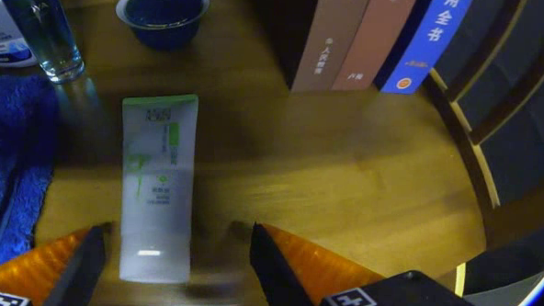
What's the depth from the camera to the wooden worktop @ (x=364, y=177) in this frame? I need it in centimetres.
18.4
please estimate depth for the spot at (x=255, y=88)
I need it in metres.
0.202
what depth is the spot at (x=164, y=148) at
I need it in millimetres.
165
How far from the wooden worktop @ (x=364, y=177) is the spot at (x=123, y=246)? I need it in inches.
5.7
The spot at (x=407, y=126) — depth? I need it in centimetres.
20.9
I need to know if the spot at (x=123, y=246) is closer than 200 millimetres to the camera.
yes
